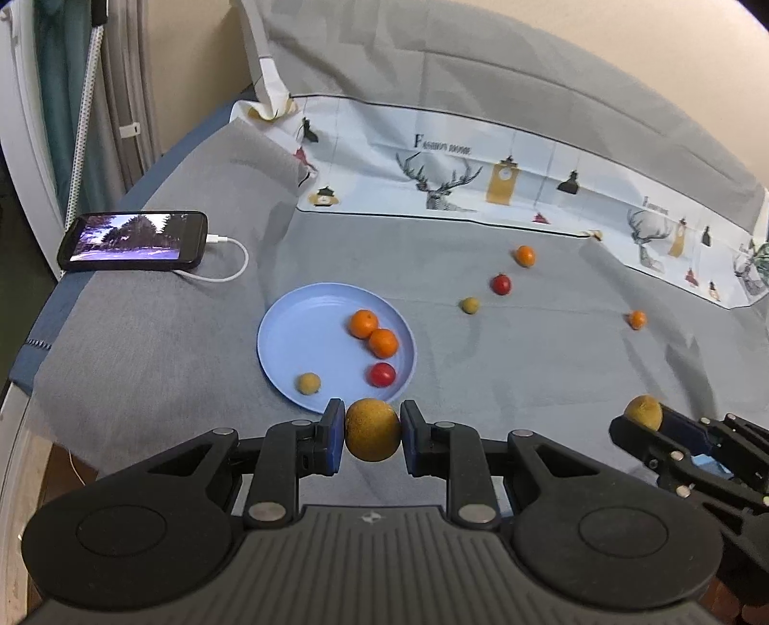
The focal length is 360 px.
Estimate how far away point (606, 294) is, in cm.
62.9
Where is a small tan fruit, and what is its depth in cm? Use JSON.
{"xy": [307, 383], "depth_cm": 39.6}
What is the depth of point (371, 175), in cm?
70.2
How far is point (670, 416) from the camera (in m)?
0.146
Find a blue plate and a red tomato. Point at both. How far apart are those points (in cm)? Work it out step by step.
Blue plate: pixel (288, 331), depth ≈ 44.7 cm
Red tomato: pixel (381, 374), depth ≈ 42.1 cm
Offset across the image ≈ 12.9 cm
Depth offset = 44.7 - 42.1 = 2.6 cm
Distance = sqrt(offset across the image^2 + depth offset^2) = sqrt(12.9^2 + 2.6^2) = 13.2 cm
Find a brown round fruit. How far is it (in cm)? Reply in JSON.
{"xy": [372, 436], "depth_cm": 12.6}
